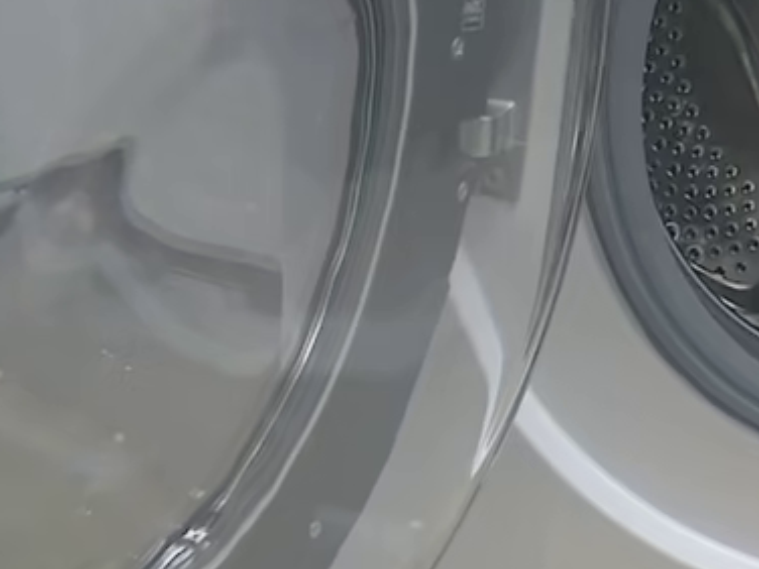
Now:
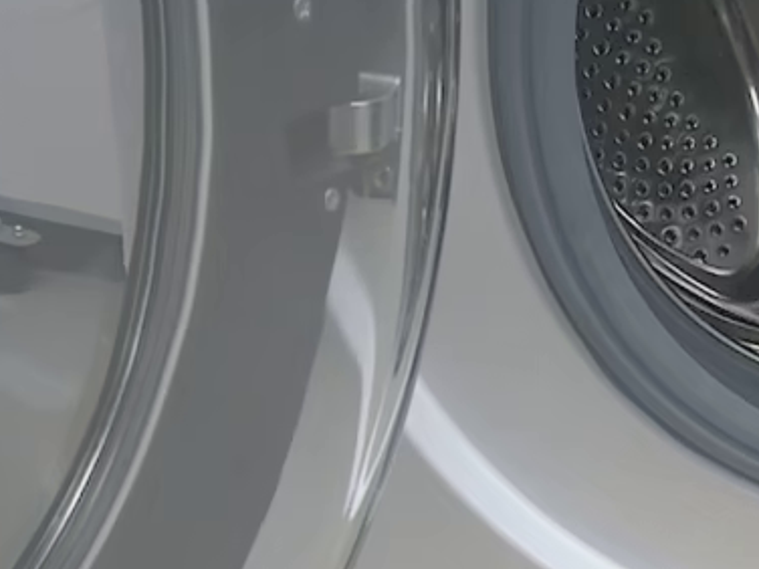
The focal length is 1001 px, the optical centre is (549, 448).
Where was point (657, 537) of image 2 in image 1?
[691, 486]
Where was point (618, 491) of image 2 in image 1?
[660, 446]
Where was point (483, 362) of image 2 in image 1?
[555, 334]
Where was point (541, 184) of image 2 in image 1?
[611, 188]
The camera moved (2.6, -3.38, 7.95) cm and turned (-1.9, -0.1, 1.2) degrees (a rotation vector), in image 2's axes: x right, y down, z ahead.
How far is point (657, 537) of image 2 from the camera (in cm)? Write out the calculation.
In image 1: (691, 486)
Lens distortion: small
Corrected for the turn = (691, 486) rotated by (1.9, 0.1, -1.2) degrees = (693, 450)
Disparity in y = 450 - 537 = -87 px
Pixels from centre = 450 - 448 = 2 px
Depth = (focal length * move down - pixels from centre * move ahead) / disparity = (1001 * (-3.38) - 2 * 7.95) / (-87) = (-3383.38 - 15.9) / (-87) = -3399.28 / (-87) = 39.1 cm
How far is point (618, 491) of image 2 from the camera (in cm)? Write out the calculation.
In image 1: (660, 446)
Lens distortion: small
Corrected for the turn = (660, 446) rotated by (1.9, 0.1, -1.2) degrees = (661, 410)
Disparity in y = 410 - 491 = -81 px
Pixels from centre = 410 - 448 = -38 px
Depth = (focal length * move down - pixels from centre * move ahead) / disparity = (1001 * (-3.38) - (-38) * 7.95) / (-81) = (-3383.38 - (-302.1)) / (-81) = -3081.28 / (-81) = 38.0 cm
